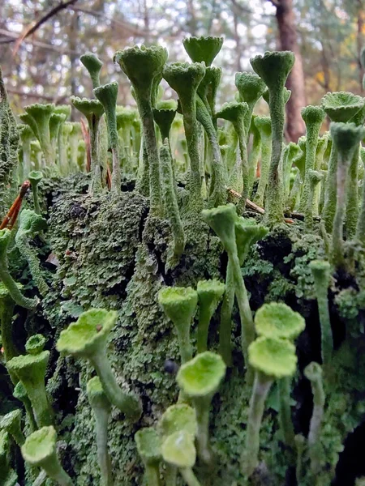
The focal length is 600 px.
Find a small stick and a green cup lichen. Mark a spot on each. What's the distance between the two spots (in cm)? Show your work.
Small stick: pixel (254, 205), depth ≈ 7.4 cm
Green cup lichen: pixel (276, 87), depth ≈ 6.4 cm
Offset across the image ≈ 1.2 cm
Depth offset = 7.4 - 6.4 = 1.0 cm
Straight-line distance = sqrt(offset across the image^2 + depth offset^2) = sqrt(1.2^2 + 1.0^2) = 1.6 cm
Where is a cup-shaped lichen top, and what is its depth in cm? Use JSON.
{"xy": [87, 333], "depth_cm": 5.5}
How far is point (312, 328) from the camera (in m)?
0.060
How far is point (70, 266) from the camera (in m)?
0.074
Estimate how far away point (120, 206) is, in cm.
7.2
